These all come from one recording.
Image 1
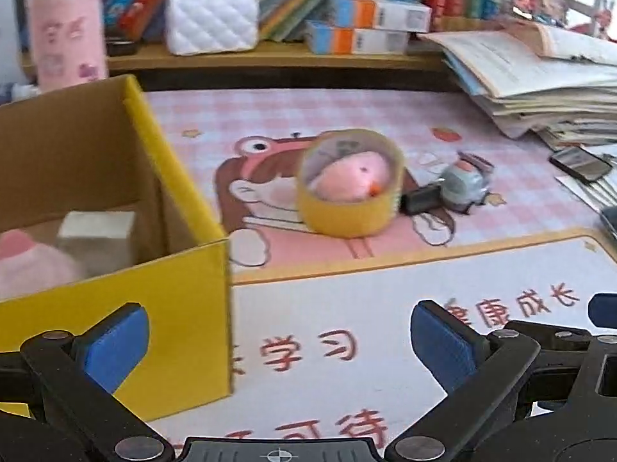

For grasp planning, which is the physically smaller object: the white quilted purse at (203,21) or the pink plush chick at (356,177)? The pink plush chick.
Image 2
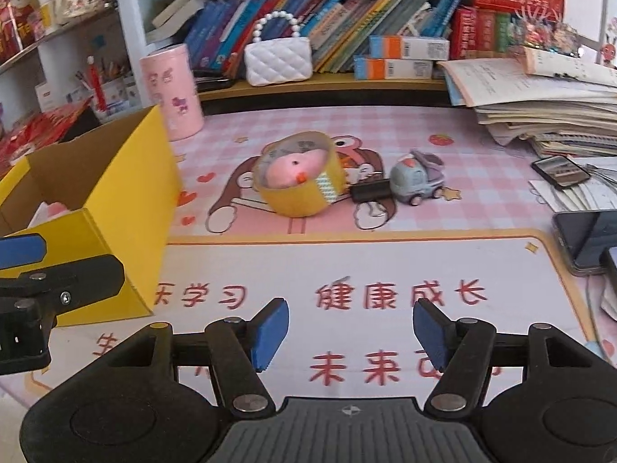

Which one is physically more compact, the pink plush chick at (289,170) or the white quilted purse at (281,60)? The pink plush chick.
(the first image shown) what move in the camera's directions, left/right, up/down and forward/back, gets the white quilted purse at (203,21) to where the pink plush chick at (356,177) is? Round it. 16 cm right, then 22 cm down, then 24 cm back.
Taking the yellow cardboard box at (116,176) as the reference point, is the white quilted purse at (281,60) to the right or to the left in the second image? Right.
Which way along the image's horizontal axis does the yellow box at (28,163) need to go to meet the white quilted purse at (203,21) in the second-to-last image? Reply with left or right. Right.
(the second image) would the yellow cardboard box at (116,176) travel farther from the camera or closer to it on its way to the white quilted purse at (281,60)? Farther.
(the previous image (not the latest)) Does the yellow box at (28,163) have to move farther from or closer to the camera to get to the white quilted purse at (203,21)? Farther.
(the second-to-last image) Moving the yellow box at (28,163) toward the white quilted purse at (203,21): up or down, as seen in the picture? Up.
